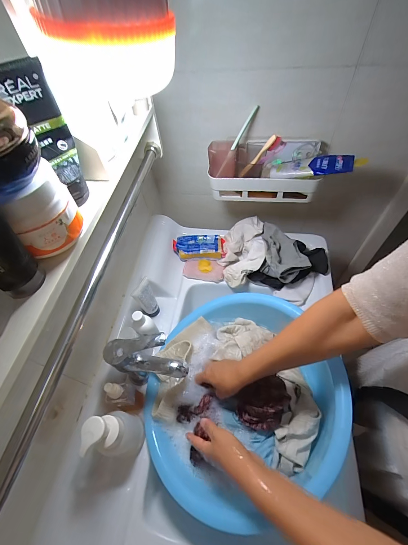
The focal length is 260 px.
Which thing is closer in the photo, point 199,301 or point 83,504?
point 83,504

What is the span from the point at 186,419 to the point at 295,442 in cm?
20.0

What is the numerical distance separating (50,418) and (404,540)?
579 millimetres

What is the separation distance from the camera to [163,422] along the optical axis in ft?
1.633

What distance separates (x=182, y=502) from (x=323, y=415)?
0.268 m

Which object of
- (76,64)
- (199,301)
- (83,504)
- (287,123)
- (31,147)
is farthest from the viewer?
(199,301)

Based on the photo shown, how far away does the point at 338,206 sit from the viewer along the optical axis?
28.14 inches

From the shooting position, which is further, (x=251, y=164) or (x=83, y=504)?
(x=251, y=164)

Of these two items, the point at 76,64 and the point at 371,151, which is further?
the point at 371,151

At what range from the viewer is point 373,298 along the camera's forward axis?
11.57 inches

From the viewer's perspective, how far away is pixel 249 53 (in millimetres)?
454

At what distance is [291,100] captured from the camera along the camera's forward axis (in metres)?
0.538

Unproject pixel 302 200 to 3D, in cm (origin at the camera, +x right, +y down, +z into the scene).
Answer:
(23.3, -17.1, 60.5)

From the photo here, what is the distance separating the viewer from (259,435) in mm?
460

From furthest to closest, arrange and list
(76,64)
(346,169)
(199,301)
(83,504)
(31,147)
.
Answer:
1. (199,301)
2. (346,169)
3. (83,504)
4. (76,64)
5. (31,147)

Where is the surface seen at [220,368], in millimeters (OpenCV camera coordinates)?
(32, 182, 485)

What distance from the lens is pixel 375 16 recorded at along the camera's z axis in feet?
1.351

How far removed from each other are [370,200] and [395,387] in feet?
1.616

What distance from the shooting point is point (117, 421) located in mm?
419

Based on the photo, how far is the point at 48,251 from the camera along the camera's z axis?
9.57 inches

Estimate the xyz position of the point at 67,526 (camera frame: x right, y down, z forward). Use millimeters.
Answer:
(-225, 419, 423)

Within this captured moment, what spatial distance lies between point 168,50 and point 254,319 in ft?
1.611

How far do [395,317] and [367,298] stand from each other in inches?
1.29
